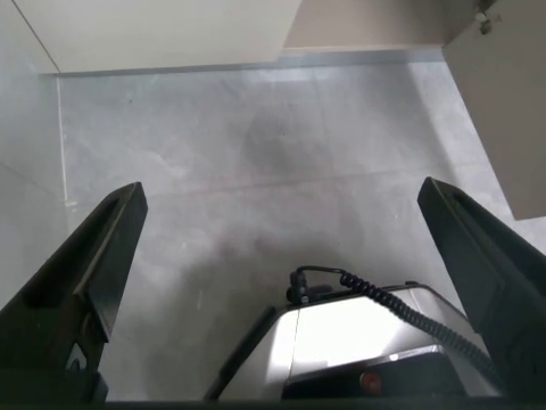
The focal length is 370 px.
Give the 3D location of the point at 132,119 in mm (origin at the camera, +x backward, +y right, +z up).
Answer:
(-674, -259, 158)

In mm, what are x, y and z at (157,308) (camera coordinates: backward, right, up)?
(-655, -207, -185)

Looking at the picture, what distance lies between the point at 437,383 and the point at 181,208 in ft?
1.621

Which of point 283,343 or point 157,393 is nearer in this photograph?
point 283,343

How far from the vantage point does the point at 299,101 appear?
0.761 meters

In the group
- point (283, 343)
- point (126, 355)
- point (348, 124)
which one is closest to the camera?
point (283, 343)

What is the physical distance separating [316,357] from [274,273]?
23.0 cm

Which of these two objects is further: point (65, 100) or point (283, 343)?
point (65, 100)

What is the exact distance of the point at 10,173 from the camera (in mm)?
472

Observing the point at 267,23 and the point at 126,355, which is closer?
the point at 267,23

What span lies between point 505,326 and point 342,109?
2.386 ft

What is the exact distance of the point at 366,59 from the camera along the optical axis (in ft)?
2.547

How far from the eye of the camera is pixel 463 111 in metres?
0.865

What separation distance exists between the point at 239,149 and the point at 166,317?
0.338 meters

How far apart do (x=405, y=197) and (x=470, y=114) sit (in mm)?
221

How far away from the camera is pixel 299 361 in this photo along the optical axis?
49.5 cm

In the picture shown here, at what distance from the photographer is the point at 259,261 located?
0.704 meters

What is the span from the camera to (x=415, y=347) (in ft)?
1.757

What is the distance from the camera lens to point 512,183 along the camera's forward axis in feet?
2.462

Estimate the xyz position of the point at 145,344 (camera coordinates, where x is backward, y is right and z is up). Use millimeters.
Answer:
(-643, -227, -248)

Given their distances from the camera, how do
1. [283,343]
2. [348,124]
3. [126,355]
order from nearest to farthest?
1. [283,343]
2. [126,355]
3. [348,124]

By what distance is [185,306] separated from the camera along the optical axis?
2.191 feet

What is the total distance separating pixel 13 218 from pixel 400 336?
21.84 inches
